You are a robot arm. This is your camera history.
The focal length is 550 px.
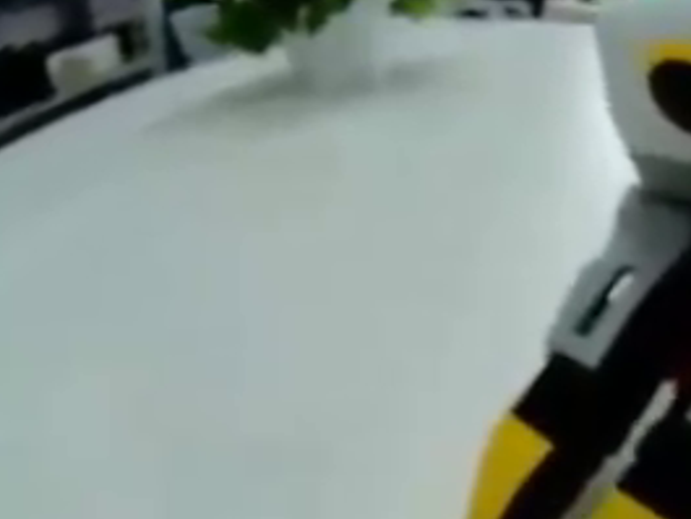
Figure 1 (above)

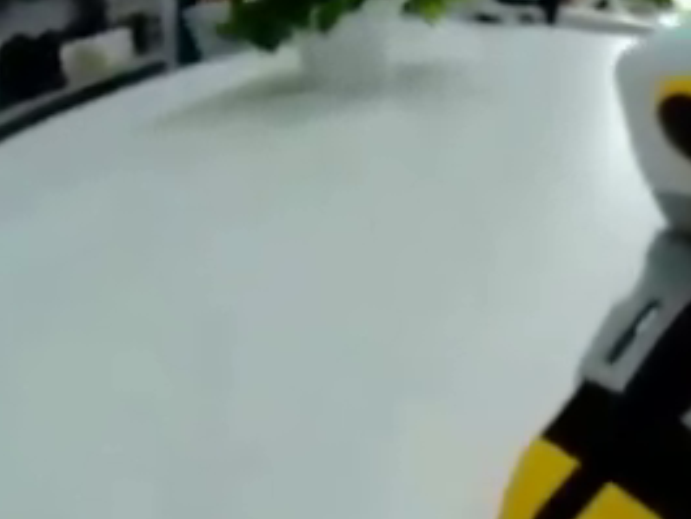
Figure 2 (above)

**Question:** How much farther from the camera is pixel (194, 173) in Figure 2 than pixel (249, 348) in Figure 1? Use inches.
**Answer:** 9.2 in

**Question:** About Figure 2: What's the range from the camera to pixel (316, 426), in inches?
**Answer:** about 7.8 in

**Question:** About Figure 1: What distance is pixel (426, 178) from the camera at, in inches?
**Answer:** about 15.8 in

